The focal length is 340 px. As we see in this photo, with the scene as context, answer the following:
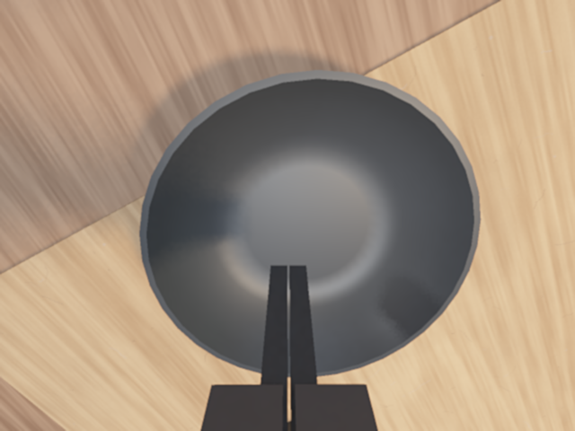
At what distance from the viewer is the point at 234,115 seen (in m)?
0.14

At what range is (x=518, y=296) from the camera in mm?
218

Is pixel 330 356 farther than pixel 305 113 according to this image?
Yes

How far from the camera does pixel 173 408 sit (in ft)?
0.78

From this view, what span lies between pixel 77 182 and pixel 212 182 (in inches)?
2.82

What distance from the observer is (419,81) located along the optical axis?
0.537ft

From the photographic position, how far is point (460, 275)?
16.9 centimetres

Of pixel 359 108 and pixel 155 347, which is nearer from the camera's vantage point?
pixel 359 108

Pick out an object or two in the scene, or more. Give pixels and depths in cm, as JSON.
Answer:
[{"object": "bowl", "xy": [317, 206], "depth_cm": 18.1}]

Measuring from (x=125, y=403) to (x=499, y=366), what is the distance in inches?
10.24

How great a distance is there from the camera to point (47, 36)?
14.9 centimetres

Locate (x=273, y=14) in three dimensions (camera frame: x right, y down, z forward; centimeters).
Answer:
(-0.6, -8.9, 15.2)

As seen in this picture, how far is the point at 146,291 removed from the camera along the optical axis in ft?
0.65

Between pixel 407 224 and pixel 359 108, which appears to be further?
pixel 407 224

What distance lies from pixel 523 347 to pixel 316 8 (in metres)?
0.25

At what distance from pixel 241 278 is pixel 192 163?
0.07m

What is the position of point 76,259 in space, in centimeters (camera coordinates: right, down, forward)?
(-11.6, 2.4, 18.8)

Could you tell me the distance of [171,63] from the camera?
15.6cm
